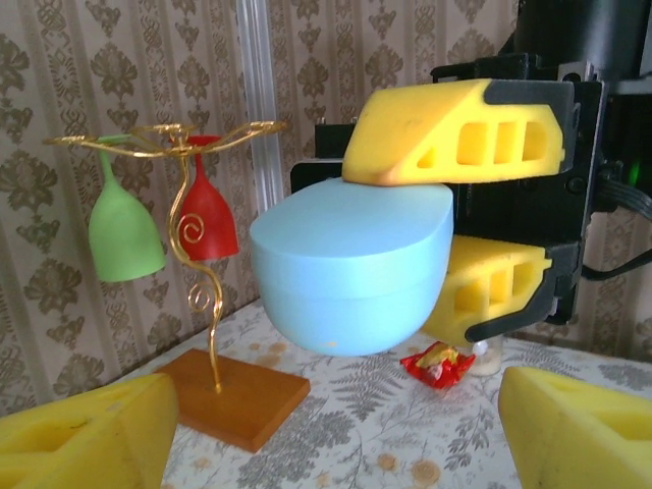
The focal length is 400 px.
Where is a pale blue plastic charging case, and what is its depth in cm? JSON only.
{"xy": [349, 257], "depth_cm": 6.7}
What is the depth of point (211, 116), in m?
0.71
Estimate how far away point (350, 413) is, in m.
0.48
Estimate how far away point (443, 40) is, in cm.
61.2
